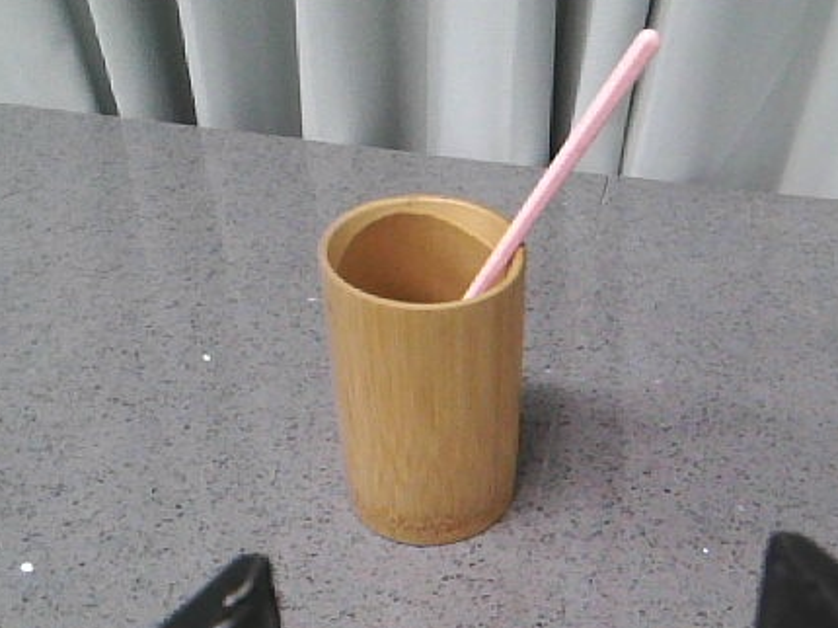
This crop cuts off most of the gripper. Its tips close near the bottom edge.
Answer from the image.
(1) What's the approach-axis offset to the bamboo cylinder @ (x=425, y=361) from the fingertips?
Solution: Roughly 22.6 centimetres.
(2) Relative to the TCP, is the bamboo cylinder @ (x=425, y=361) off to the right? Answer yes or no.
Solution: No.
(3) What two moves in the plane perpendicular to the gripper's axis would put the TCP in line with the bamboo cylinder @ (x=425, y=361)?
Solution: Left 3.6 centimetres, down 5.4 centimetres.
